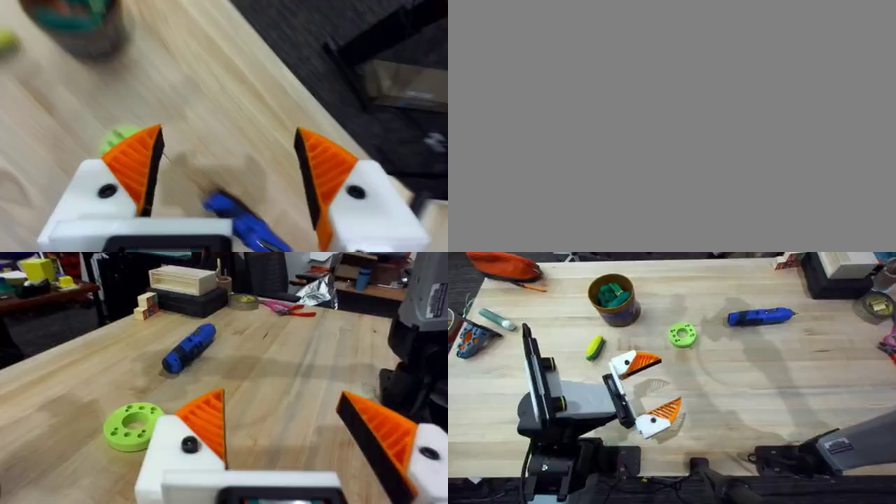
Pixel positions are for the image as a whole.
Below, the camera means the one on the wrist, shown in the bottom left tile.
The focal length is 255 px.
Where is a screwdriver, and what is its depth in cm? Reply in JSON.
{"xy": [187, 348], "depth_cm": 54.2}
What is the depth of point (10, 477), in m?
0.316
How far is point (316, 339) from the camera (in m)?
0.683
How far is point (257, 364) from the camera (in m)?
0.563
